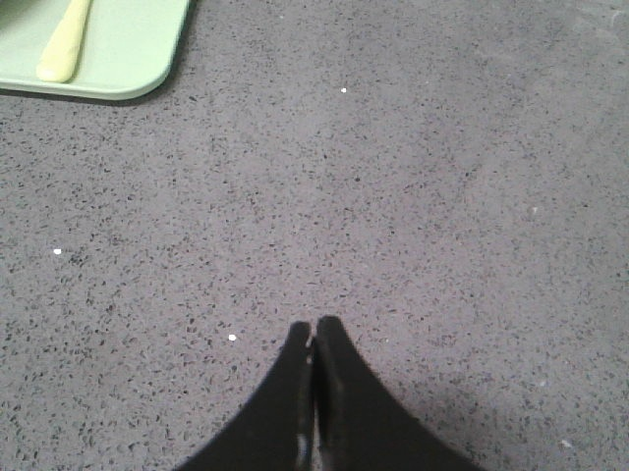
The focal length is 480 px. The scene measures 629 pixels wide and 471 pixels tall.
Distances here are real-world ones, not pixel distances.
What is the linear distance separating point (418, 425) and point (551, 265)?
247mm

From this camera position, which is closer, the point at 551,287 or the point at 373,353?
the point at 373,353

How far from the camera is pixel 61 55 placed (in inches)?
13.03

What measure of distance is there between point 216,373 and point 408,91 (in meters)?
0.235

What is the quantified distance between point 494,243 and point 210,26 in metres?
0.259

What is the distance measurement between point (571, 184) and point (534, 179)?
2.5cm

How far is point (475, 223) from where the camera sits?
0.295m

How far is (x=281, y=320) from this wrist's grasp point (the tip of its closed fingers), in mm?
137

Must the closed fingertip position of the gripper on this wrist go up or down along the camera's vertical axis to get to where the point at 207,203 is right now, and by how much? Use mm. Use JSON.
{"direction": "up", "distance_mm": 44}

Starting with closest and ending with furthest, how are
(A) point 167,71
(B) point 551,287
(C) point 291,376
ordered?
(C) point 291,376 < (B) point 551,287 < (A) point 167,71

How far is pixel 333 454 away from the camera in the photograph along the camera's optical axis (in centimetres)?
6.6

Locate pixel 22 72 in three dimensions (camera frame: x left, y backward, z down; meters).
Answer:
(0.191, -0.322, -0.101)

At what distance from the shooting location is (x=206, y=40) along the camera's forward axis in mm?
360

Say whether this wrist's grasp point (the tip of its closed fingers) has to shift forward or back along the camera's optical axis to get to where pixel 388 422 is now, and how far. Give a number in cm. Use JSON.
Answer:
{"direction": "back", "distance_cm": 4.5}

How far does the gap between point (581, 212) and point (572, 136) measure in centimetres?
6.6

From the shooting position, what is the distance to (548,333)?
0.262 metres

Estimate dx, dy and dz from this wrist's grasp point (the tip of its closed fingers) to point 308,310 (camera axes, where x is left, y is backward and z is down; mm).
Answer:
(5, -139, 14)

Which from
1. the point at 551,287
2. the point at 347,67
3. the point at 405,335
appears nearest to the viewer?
the point at 405,335

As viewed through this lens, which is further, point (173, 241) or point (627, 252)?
point (627, 252)

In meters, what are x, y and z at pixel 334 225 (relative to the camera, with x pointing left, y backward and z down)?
(-0.014, -0.285, 0.001)

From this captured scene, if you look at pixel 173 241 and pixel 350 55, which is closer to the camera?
pixel 173 241

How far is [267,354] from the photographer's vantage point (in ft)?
0.791

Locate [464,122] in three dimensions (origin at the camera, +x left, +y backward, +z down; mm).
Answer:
(-107, -340, -71)

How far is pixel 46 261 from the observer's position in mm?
256

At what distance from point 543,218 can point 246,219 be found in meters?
0.183

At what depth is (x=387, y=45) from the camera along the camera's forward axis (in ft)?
1.237

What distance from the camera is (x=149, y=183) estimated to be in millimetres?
288
